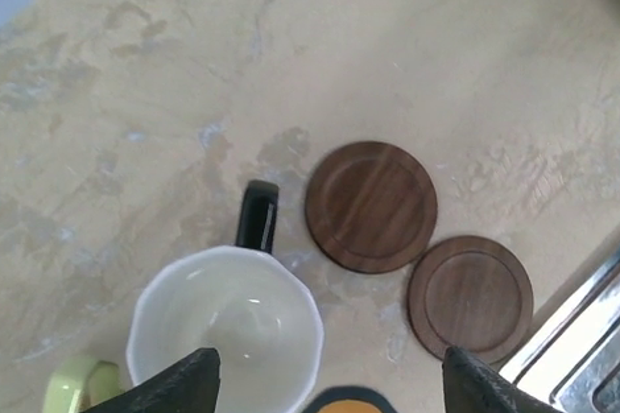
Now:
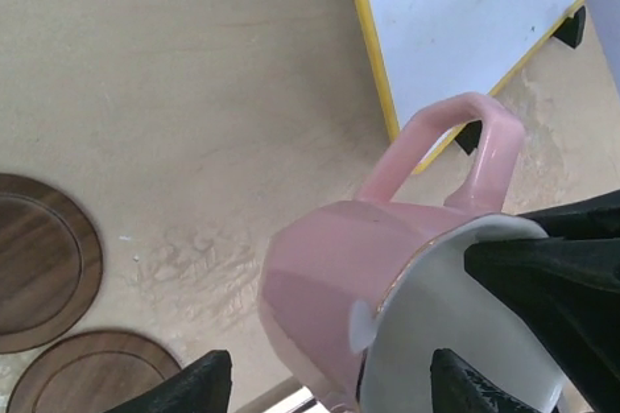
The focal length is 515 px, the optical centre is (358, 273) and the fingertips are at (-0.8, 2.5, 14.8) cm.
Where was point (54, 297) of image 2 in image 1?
[412, 221]
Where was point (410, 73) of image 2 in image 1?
out of view
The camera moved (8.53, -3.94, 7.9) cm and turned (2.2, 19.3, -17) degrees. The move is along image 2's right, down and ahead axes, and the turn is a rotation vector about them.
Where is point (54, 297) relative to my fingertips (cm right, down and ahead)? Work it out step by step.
Same point in image 1: (412, 221)
Lens distortion: small
Corrected for the turn = (412, 221) rotated by (-2.2, -19.3, 17) degrees = (249, 232)
Shift in x = 249 − 54 = 195 px
Pixels from centre = 249 − 358 = -109 px
Depth = (focal length × move right − pixels from centre × move ahead) / shift = (515 × 8.53 − (-109) × 7.9) / 195 = (4392.95 − (-861.1)) / 195 = 5254.05 / 195 = 26.9 cm
Right of the camera ≈ -16.1 cm
Down from the camera ≈ 1.3 cm
Offset = (right, down, depth) − fingertips = (-16.1, 1.3, 26.9) − (-0.8, 2.5, 14.8) = (-15.3, -1.2, 12.1) cm
Between the fingers? no
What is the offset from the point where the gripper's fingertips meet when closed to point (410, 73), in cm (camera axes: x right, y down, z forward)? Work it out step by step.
Same point in image 1: out of view, so can't triangulate
Depth by eye ≈ 30.1 cm
Right of the camera = (x − centre x) × depth / focal length = (410 − 358) × 30.1 / 515 = 3.0 cm
Down from the camera = (y − centre y) × depth / focal length = (73 − 273) × 30.1 / 515 = -11.7 cm
Offset = (right, down, depth) − fingertips = (3.0, -11.7, 30.1) − (-0.8, 2.5, 14.8) = (3.8, -14.2, 15.3) cm
Between the fingers? no
